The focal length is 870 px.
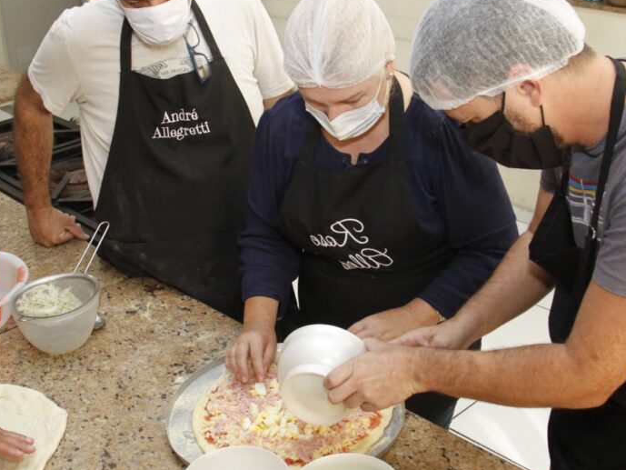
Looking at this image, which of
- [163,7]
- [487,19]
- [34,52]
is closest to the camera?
[487,19]

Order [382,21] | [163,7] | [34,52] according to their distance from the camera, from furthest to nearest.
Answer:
[34,52], [163,7], [382,21]

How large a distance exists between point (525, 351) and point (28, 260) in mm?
1534

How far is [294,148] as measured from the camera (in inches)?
82.9

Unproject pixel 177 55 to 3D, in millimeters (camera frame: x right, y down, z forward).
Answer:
(-384, -509, 2432)

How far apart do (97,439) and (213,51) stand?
115 centimetres

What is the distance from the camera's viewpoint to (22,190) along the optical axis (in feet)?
9.27

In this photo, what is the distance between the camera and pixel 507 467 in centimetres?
171

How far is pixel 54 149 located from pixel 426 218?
200 cm

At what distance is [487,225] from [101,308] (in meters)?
1.02

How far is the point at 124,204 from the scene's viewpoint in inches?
99.6

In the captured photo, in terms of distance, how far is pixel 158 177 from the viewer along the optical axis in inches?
98.7

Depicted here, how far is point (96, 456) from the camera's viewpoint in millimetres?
1791

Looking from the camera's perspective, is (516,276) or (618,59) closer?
(618,59)

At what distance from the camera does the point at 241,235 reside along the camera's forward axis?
2.27m

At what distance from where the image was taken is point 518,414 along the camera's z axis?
3.36 metres

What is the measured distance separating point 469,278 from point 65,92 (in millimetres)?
1290

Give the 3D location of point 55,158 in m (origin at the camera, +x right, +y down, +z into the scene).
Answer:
(-1.03, -0.31, 3.45)

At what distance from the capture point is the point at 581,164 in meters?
1.65

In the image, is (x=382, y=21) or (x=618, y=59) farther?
(x=382, y=21)

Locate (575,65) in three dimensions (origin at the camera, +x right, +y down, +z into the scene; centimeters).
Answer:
(47, -30, 154)

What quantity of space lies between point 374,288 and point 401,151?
38 centimetres
